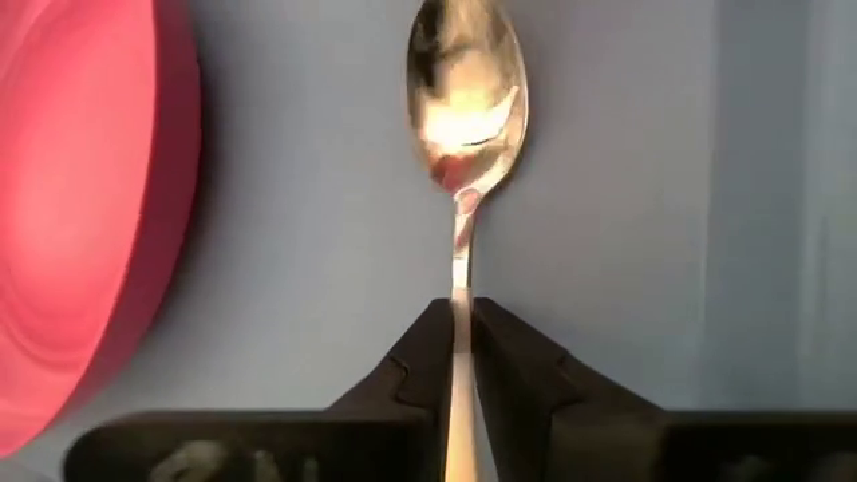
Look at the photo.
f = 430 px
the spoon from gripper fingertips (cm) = 5
